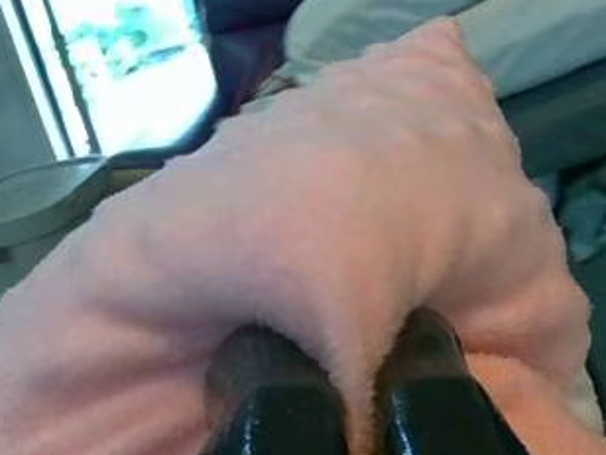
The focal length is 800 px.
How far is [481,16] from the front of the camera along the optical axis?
0.655 metres

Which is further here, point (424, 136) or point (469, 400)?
point (424, 136)

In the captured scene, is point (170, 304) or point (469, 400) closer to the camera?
point (469, 400)

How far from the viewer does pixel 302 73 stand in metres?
0.759

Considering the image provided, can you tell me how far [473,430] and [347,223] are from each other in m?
0.030

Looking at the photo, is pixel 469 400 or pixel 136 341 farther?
pixel 136 341

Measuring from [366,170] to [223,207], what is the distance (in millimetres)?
19

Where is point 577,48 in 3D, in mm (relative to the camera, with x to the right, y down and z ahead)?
(207, -134, 625)

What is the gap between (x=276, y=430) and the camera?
0.067m

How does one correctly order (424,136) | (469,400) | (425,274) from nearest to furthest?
1. (469,400)
2. (425,274)
3. (424,136)

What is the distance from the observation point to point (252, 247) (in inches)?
3.58

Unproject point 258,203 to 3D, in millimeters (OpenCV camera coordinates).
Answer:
(-5, -3, 96)

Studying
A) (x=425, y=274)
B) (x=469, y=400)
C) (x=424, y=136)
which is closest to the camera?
(x=469, y=400)

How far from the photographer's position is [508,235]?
0.122 meters

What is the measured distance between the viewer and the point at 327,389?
0.073 metres

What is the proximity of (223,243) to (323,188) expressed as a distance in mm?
14

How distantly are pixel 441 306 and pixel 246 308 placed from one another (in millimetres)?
28

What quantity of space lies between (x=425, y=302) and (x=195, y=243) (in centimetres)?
2.9

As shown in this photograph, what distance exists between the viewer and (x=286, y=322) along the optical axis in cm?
8.5

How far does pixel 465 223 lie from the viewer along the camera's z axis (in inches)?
4.35

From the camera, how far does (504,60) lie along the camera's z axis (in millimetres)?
651

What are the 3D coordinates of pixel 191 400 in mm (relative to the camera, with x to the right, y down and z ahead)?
(-15, 23, 104)
